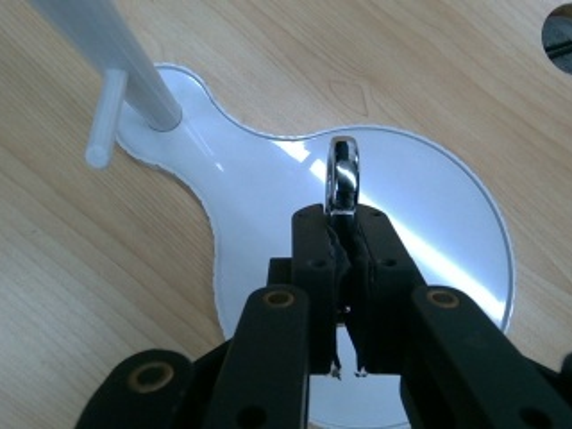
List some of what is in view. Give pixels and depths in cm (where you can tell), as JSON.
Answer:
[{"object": "post", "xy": [108, 47], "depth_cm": 13.3}, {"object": "small silver ring", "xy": [340, 174]}]

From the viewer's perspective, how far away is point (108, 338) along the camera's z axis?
8.74 inches

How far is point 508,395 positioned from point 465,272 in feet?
0.618

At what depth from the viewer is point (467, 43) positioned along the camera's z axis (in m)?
0.238

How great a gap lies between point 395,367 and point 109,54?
0.438 ft

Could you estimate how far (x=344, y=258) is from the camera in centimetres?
9.4

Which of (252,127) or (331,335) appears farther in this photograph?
(252,127)

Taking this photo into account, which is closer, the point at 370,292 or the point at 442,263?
the point at 370,292

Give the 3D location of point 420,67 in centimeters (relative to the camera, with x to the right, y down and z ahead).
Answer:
(8.4, -9.2, 23.7)

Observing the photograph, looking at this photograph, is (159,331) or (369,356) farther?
(159,331)

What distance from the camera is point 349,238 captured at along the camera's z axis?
3.96 inches

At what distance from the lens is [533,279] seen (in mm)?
228

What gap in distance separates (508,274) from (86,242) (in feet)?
0.799

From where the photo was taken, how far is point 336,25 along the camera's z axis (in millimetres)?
238

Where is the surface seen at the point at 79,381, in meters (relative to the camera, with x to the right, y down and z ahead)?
(-0.114, 0.093, 0.220)

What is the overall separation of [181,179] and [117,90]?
83 mm

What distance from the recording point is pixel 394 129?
8.72 inches

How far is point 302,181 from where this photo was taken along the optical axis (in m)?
0.222
